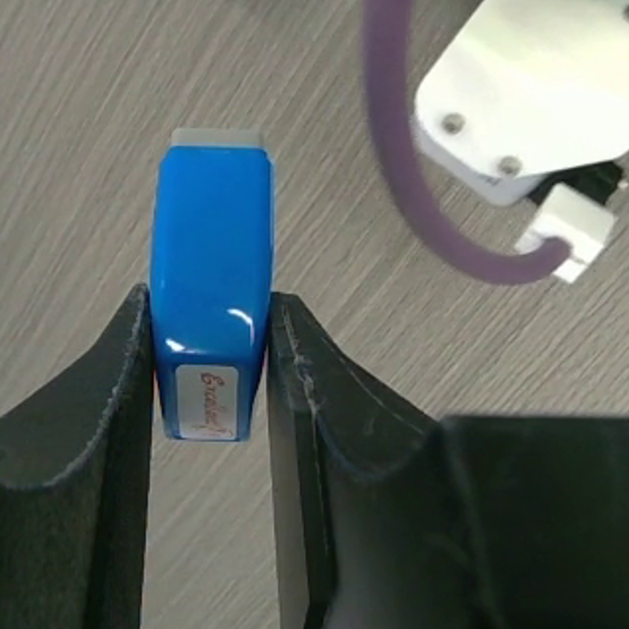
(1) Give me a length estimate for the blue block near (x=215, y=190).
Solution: about 6 cm
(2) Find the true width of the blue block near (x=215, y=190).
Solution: about 2 cm
